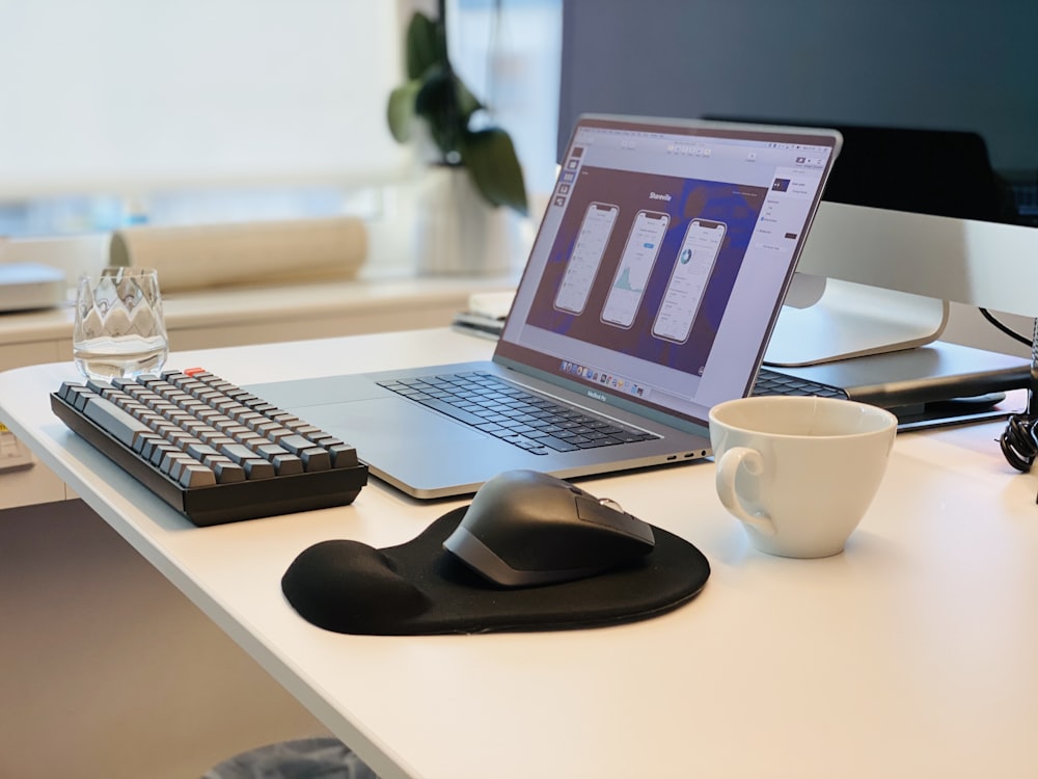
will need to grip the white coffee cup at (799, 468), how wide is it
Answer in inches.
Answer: 3.6 inches
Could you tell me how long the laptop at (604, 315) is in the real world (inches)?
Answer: 15.3 inches
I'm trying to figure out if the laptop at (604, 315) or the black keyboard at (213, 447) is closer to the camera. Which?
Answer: the black keyboard
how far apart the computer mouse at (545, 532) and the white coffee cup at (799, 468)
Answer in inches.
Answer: 5.7 inches
